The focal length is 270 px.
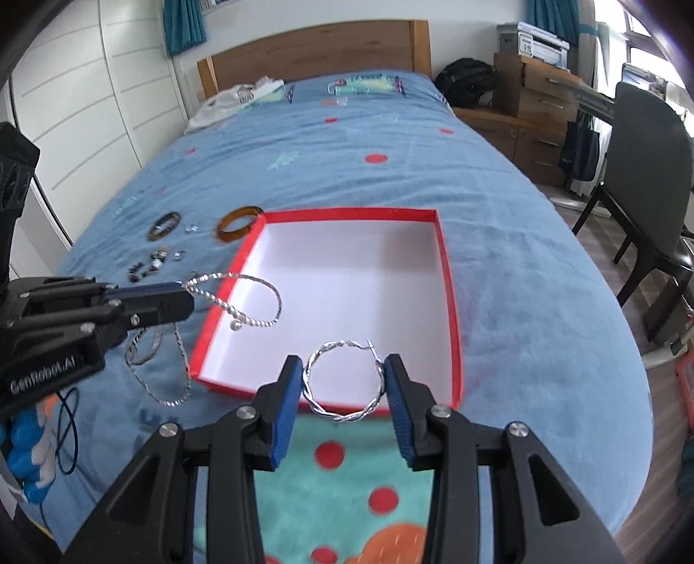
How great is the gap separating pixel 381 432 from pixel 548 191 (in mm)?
1840

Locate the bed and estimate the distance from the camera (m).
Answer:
(542, 282), 0.225 m

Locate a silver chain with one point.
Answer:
(161,373)

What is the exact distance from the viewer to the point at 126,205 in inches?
22.23

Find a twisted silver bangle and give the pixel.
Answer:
[243, 304]

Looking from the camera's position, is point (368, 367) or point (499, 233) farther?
point (499, 233)

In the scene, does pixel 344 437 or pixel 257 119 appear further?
pixel 257 119

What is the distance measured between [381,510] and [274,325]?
18.6cm

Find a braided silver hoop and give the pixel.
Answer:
(343, 382)

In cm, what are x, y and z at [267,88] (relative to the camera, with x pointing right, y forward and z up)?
(-41.6, 109.9, 111.7)

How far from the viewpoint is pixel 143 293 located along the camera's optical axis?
0.351 ft

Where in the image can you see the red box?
(447, 304)

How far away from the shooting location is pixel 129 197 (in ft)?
2.008

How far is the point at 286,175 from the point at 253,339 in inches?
13.45

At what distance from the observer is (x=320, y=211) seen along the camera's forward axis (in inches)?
11.51

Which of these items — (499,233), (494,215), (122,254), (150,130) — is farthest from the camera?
(150,130)

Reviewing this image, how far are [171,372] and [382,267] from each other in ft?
0.806

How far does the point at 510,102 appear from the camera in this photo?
1041 mm

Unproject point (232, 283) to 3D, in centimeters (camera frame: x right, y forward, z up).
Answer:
(-11.2, 25.2, 0.9)

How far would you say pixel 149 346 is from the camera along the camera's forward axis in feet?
0.808

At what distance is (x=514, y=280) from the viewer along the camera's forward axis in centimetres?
23.1

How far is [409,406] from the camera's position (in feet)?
0.258
